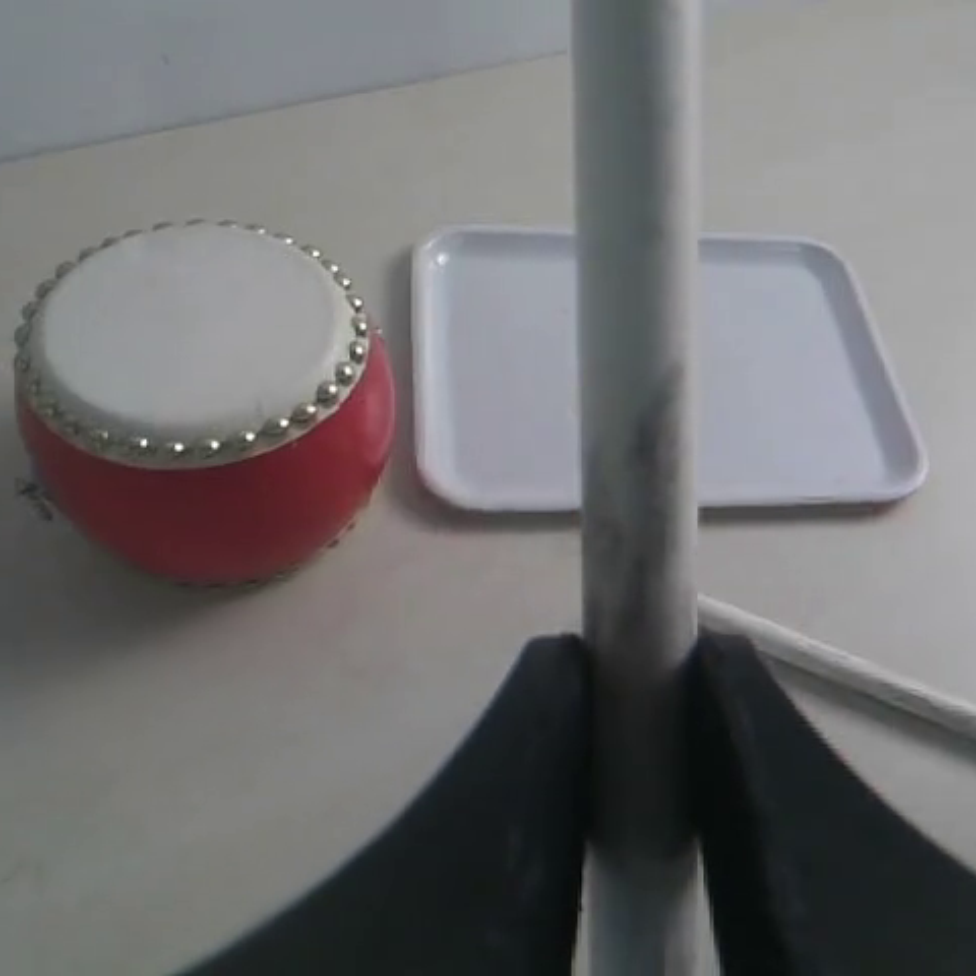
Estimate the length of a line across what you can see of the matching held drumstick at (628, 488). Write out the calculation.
True span ≈ 1.2 cm
Edge pixels: (582, 488), (694, 488)
Span in the image = 694 - 582 = 112 px
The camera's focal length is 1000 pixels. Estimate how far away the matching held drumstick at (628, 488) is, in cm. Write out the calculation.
Distance = focal length * true span / span in the image = 1000 * 1.2 / 112 = 10.7 cm
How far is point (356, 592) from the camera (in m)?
0.42
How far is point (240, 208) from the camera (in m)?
0.55
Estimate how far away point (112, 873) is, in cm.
34.7
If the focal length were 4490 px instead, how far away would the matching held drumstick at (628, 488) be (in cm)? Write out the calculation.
Distance = focal length * true span / span in the image = 4490 * 1.2 / 112 = 48.1 cm
